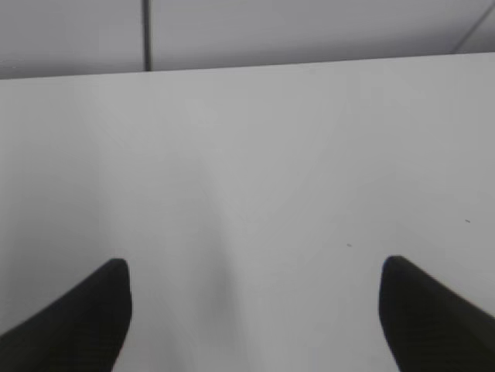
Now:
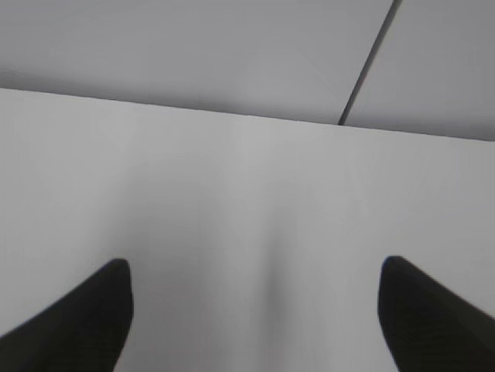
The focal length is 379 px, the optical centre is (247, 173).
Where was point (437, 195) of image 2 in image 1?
[243, 119]
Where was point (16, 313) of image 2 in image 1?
out of view
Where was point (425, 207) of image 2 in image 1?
[234, 133]
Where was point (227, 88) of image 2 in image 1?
out of view
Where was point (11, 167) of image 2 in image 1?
out of view
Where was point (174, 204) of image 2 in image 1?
out of view
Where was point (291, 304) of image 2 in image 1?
hidden
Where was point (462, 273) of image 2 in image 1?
[273, 185]
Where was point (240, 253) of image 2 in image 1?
[43, 228]
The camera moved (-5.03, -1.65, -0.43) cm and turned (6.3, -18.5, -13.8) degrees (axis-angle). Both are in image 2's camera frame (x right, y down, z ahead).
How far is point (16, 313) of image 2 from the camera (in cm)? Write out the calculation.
In image 1: out of view, so can't triangulate
Estimated depth ≈ 24.4 cm
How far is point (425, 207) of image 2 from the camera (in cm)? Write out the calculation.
In image 1: (234, 133)
Lens distortion: small
With the camera's turn undone = (234, 133) rotated by (-6.3, 18.5, 13.8) degrees = (364, 187)
Disparity in x = 364 − 425 = -61 px
Pixels from centre = 364 − 247 = 117 px
Depth = (focal length × move right − pixels from centre × move ahead) ÷ disparity = (379 × (-5.03) − 117 × (-0.43)) ÷ (-61) = (-1906.37 − (-50.31)) ÷ (-61) = -1856.06 ÷ (-61) = 30.4 cm
